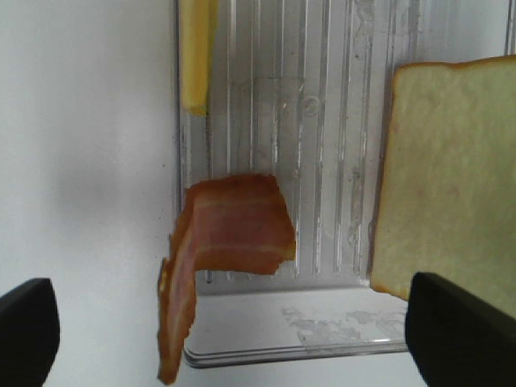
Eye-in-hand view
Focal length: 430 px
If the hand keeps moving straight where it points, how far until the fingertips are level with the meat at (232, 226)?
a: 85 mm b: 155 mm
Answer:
a
